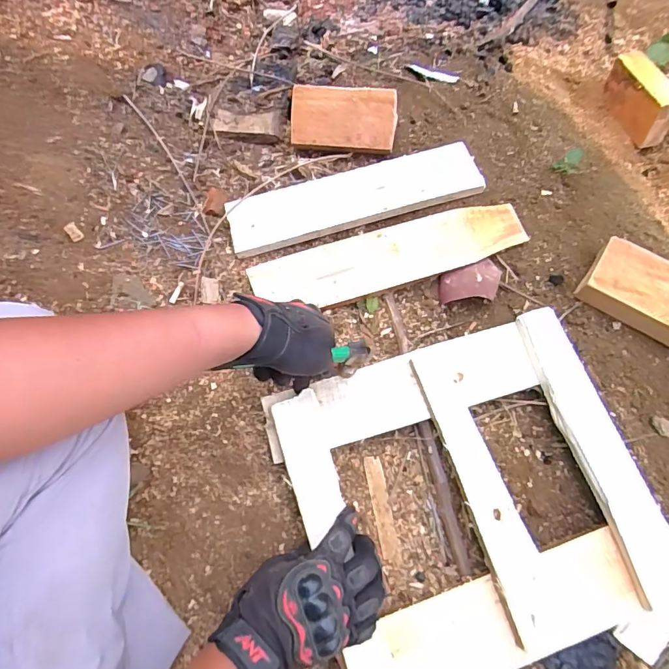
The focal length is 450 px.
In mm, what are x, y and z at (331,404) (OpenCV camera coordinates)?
(-4, 89, 570)

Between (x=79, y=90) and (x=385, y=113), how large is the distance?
481 millimetres

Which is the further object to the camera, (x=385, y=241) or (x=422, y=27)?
(x=422, y=27)

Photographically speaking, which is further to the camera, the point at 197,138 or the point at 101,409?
the point at 197,138

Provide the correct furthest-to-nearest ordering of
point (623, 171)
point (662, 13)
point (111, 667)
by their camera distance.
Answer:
point (662, 13)
point (623, 171)
point (111, 667)

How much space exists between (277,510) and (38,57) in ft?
2.522

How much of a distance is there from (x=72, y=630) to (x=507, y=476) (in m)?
0.482

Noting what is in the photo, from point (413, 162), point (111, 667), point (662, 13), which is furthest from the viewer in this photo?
point (662, 13)

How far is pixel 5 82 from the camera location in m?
0.662

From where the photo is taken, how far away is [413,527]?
1.821ft

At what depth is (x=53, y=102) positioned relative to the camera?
26.81 inches

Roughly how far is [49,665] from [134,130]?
0.694 m

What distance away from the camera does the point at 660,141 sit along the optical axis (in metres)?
0.828

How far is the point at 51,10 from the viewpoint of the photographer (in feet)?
2.471

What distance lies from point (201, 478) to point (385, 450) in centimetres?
22.8

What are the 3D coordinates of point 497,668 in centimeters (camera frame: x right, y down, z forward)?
(17.0, 34.9, 47.0)

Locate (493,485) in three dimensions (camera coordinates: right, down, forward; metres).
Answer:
(0.183, 0.174, 0.517)

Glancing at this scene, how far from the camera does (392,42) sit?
0.867 m

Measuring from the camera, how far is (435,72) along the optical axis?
82.4cm

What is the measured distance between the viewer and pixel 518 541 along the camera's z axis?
19.32 inches

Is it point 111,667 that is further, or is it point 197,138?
point 197,138

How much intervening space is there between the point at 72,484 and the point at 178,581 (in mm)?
191

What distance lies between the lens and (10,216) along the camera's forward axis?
1.928 feet
